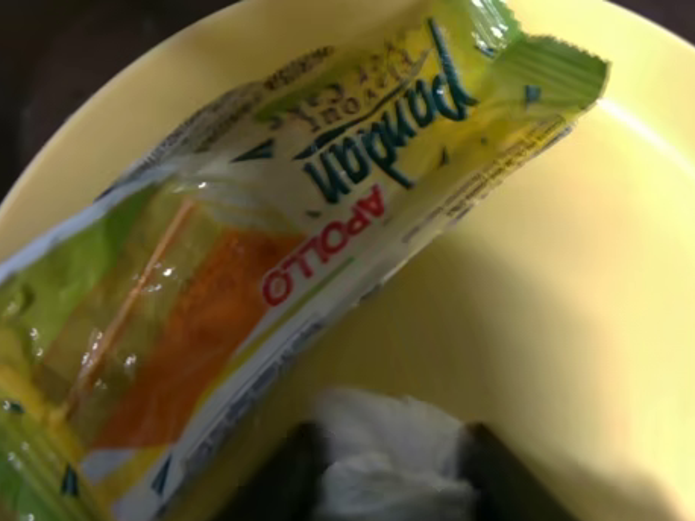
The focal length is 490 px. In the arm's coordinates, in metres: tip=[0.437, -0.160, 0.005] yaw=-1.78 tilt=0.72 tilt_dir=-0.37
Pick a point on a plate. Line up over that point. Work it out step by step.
Plate: pixel (624, 319)
Spot straight below the gripper: (382, 448)
Gap right in the picture ~ 0.060 m
Gap up in the picture ~ 0.029 m
Picture right, in the arm's axes = (cos(yaw), sin(yaw)) = (cos(-1.78), sin(-1.78)) = (-0.208, -0.978)
Picture up, in the arm's axes = (-sin(yaw), cos(yaw)) = (0.978, -0.208)
Move = gap right * picture right + gap up * picture up = 0.060 * (-0.208, -0.978) + 0.029 * (0.978, -0.208) = (0.016, -0.065) m
Target = tip + move = (0.437, -0.160) + (0.016, -0.065) = (0.453, -0.225) m
Distance to move = sqrt(0.016**2 + (-0.065)**2) = 0.067 m
Lined up before the move (within 0.02 m)? 0.067 >= 0.02, so no
